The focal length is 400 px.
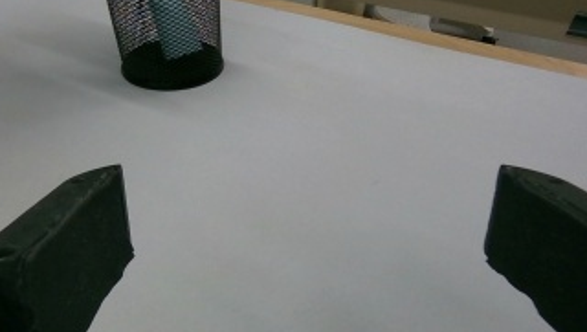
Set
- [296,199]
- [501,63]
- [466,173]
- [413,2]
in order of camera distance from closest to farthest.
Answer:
[296,199] < [466,173] < [501,63] < [413,2]

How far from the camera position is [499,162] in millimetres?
258

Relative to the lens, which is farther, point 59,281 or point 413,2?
point 413,2

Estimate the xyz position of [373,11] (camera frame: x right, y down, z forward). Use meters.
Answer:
(0.380, -0.740, 1.914)

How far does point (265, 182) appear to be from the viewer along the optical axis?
22.6 centimetres

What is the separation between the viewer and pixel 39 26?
37.6cm

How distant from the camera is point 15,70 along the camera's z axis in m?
0.307

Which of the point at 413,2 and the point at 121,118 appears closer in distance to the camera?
the point at 121,118

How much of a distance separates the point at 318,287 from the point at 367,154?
0.341 feet

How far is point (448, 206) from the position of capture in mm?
223

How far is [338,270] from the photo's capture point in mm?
185

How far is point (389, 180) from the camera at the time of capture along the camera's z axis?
0.773 ft

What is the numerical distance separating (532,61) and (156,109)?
374mm

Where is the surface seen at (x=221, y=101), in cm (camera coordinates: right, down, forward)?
(-5.4, -4.8, 29.1)

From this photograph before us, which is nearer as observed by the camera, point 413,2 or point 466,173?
point 466,173

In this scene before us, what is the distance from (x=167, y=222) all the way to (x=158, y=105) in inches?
4.53

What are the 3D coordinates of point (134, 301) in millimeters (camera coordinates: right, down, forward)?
(-67, 57, 164)

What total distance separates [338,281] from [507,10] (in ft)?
4.444

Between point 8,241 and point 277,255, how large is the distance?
0.447 ft

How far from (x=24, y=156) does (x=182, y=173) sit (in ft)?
0.318

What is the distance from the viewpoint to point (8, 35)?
1.169 feet

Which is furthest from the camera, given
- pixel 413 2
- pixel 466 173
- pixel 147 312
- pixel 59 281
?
pixel 413 2

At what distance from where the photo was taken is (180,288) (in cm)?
17.0
